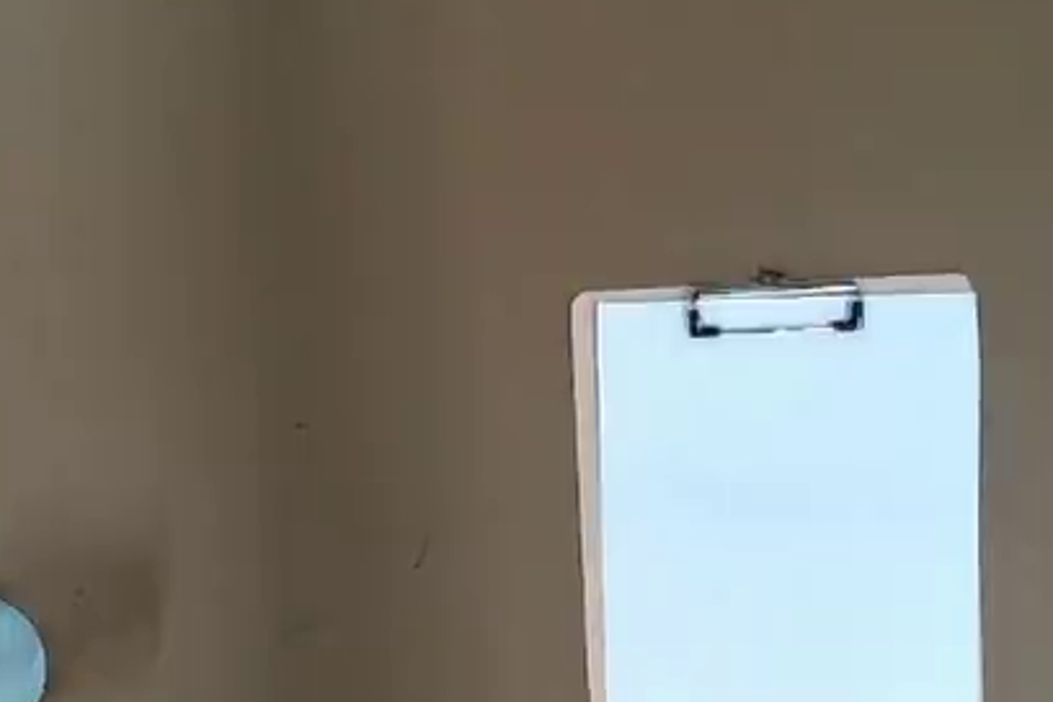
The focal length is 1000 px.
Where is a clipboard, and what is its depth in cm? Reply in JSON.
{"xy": [783, 429], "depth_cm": 56.1}
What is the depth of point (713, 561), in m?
0.564
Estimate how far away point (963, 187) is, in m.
0.555
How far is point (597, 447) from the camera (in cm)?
56.1
